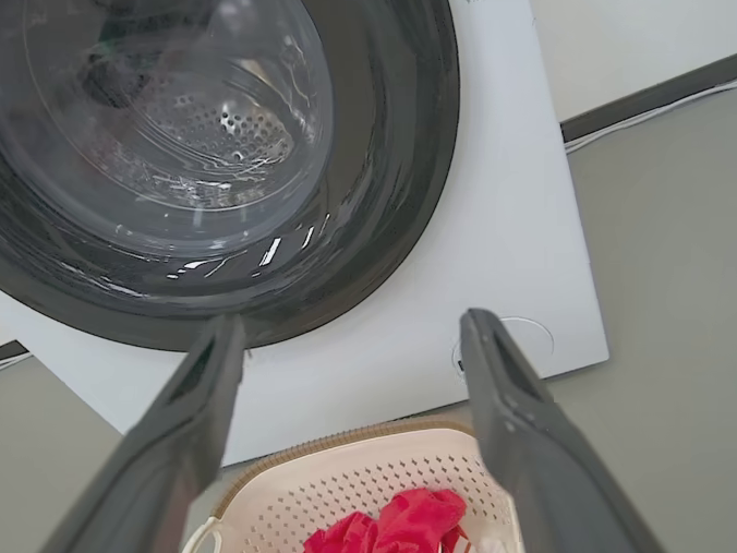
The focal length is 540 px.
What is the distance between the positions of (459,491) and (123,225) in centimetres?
40.5

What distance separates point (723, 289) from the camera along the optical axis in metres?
0.632

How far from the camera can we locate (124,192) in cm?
50.2

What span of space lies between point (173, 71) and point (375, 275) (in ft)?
0.828

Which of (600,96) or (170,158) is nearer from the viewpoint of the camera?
(170,158)

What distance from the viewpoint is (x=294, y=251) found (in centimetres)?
49.1

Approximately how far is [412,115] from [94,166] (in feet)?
1.004

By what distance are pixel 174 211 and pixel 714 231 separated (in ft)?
2.159

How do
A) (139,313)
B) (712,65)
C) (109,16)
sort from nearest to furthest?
1. (109,16)
2. (139,313)
3. (712,65)

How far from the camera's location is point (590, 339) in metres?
0.576

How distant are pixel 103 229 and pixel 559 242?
430mm

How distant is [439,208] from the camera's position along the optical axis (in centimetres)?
47.3

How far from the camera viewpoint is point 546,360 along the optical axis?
590 mm

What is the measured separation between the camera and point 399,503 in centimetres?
53.1

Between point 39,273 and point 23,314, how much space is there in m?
0.092

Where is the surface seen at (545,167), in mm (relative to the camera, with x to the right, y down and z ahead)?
(147, -91, 449)

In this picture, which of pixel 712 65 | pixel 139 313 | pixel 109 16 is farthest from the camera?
pixel 712 65

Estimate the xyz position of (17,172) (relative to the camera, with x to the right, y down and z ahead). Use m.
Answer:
(-0.317, -0.093, 0.462)

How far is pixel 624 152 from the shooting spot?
2.929 feet

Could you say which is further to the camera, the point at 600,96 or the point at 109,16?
the point at 600,96

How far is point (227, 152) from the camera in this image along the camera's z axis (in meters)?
0.486

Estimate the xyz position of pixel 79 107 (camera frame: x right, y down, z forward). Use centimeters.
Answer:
(-26.1, -15.1, 45.9)
